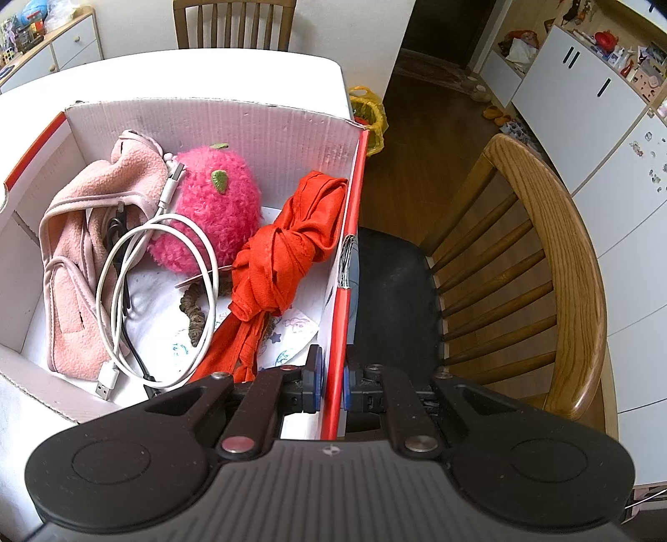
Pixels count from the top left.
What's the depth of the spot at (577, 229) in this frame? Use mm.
Close to 292 millimeters.
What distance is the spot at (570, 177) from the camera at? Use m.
I'd say 1.272 meters.
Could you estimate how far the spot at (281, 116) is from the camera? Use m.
That's 0.168 meters.
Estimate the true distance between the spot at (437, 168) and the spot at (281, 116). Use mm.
1408 millimeters
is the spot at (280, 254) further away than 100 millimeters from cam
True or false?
True.
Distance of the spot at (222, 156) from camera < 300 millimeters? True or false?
True.
